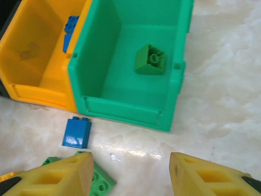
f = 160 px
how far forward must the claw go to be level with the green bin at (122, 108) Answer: 3.8 inches
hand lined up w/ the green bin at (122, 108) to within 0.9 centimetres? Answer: No
